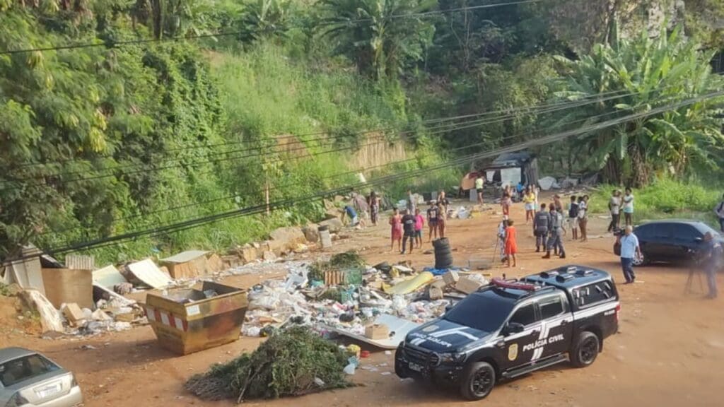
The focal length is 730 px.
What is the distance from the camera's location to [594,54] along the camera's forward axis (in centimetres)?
3572

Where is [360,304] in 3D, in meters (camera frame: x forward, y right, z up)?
(17.28, -0.04, -2.40)

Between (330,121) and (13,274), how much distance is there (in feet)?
79.9

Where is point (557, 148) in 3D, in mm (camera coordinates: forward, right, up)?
(39469, 10634, 3019)

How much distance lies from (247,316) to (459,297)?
197 inches

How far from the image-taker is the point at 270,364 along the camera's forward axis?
12.2m

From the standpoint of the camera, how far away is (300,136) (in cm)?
3766

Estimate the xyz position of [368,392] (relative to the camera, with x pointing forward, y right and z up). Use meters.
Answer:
(12.24, 0.11, -3.19)

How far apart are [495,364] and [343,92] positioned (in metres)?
33.9

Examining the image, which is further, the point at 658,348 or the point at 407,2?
the point at 407,2

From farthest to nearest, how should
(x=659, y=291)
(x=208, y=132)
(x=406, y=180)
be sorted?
(x=406, y=180) → (x=208, y=132) → (x=659, y=291)

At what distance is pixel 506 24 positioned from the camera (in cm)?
5219

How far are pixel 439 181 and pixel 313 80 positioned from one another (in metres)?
10.1

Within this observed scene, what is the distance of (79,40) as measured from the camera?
829 inches

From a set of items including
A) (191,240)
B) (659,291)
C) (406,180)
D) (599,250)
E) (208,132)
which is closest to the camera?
(659,291)

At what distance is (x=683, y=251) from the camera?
19.8m

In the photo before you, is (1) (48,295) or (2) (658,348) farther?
(1) (48,295)

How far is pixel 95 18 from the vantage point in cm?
2405

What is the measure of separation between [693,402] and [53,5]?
1530 centimetres

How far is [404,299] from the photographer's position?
57.4 ft

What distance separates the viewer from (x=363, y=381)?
41.7ft

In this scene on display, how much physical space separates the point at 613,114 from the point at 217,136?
18.3 m
